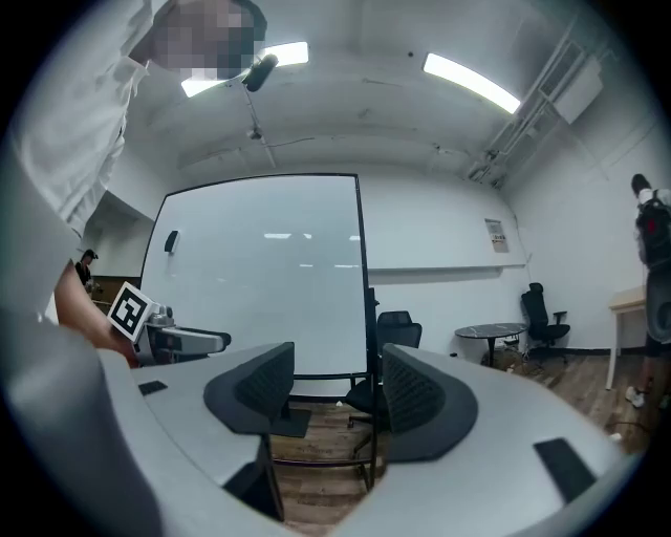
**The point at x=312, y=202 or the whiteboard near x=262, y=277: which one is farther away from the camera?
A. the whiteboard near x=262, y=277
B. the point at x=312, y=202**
B

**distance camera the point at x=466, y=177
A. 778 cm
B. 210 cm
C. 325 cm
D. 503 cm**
B

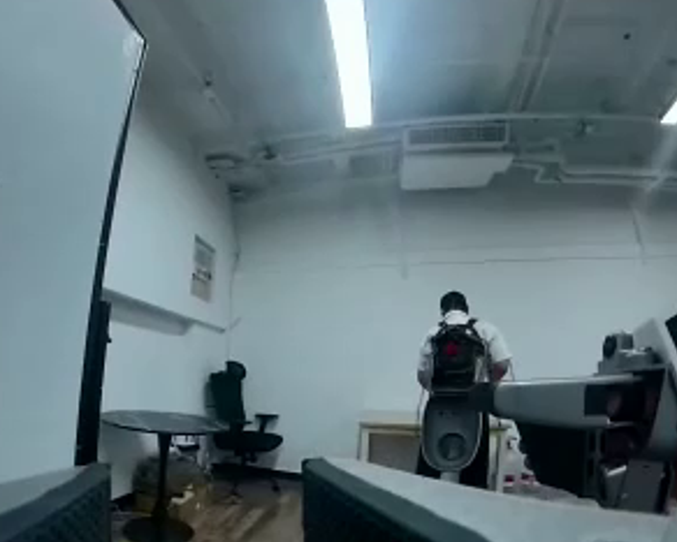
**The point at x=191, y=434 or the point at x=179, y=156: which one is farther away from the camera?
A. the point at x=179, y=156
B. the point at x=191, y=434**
A

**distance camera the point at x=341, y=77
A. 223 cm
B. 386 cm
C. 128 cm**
A

